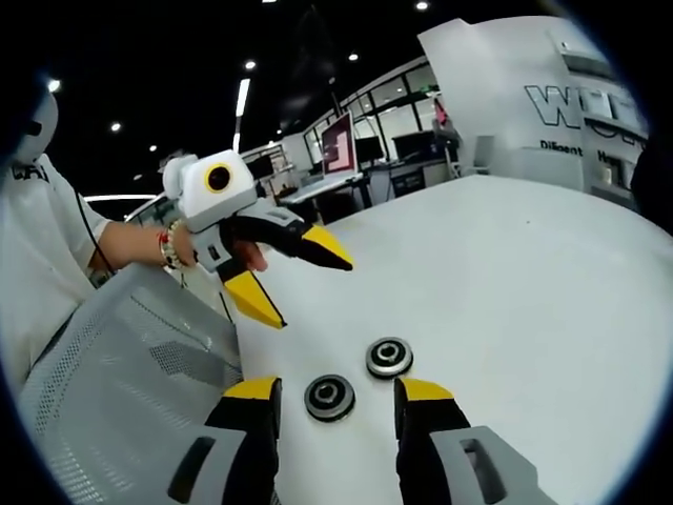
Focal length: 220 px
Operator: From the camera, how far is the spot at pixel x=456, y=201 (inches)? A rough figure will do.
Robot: 23 in
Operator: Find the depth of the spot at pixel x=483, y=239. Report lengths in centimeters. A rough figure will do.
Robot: 34 cm
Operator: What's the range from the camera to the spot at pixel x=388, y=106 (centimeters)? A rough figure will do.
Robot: 321 cm
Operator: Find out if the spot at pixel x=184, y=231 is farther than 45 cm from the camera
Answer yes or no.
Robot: no
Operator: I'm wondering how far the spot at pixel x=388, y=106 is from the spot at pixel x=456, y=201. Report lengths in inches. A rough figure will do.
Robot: 154 in
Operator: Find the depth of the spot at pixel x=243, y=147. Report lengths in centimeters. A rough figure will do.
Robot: 453 cm
